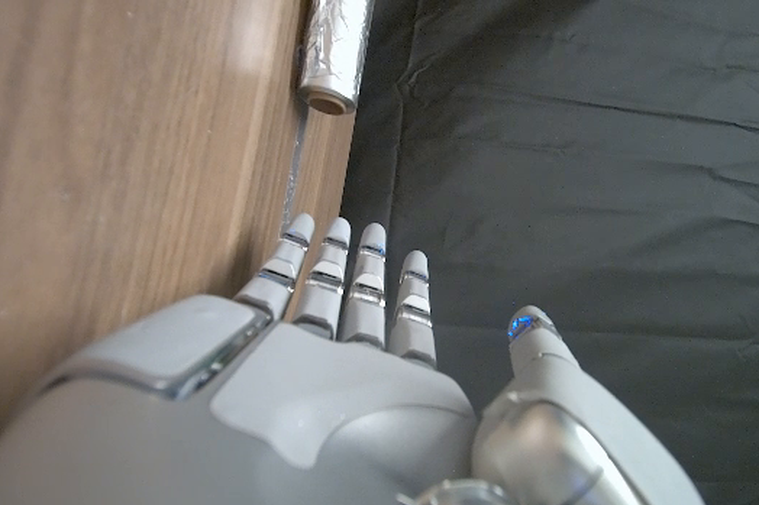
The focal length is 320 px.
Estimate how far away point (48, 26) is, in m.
0.07
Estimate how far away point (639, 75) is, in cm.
57.5
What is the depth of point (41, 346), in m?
0.08
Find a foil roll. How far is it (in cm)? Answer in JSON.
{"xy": [328, 94], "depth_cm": 22.6}
